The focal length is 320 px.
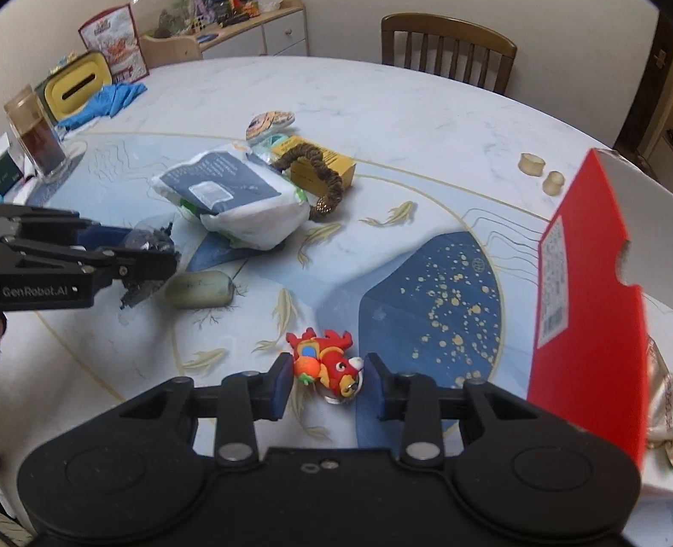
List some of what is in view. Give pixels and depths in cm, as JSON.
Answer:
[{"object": "red dragon toy", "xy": [327, 366], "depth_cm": 14.3}]

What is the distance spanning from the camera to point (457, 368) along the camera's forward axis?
189 mm

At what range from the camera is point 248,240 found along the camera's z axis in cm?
21.3

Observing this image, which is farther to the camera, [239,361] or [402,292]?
[402,292]

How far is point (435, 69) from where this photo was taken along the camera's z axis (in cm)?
92.2

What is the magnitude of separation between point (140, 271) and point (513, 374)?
0.24 meters

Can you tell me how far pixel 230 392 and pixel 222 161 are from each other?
0.655ft

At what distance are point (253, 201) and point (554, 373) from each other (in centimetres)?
21.4

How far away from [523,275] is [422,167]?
147 mm

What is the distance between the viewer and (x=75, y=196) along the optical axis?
321mm

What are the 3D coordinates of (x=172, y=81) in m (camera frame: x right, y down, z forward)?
(-0.350, -0.419, 0.526)

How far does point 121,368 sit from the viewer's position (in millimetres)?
192

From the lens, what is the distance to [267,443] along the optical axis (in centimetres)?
16.6

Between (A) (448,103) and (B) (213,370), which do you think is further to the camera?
(A) (448,103)

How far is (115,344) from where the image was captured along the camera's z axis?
0.20 m

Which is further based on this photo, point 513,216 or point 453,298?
point 513,216

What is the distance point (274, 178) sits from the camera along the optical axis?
0.713ft

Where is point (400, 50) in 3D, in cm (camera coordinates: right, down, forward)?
(22.7, -78.7, 90.0)
